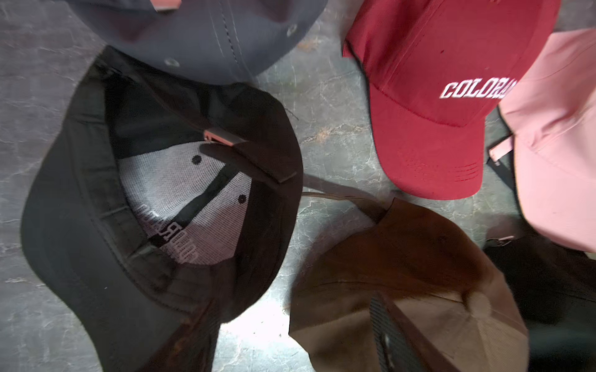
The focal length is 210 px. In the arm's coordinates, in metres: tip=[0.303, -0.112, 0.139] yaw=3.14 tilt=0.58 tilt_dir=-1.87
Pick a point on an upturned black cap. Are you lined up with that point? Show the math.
Upturned black cap: at (80, 225)
Going straight down, the gripper lands at: (272, 246)
Gap right in the image ≈ -0.149 m
Gap up in the image ≈ 0.028 m
Image right, in the arm's axes = (cos(yaw), sin(yaw)) = (cos(3.14), sin(3.14)) = (-1.000, 0.002)
Image up, in the arm's axes = (-sin(yaw), cos(yaw)) = (-0.002, -1.000)
Move = gap right × image right + gap up × image up = -0.149 × (-1.000, 0.002) + 0.028 × (-0.002, -1.000) = (0.149, -0.028) m
New position = tip + move = (0.303, -0.112) + (0.149, -0.028) = (0.452, -0.140) m
Length of the move = √(0.149² + (-0.028)²) = 0.152 m
Lined up (within 0.02 m)? 0.152 ≥ 0.02, so no
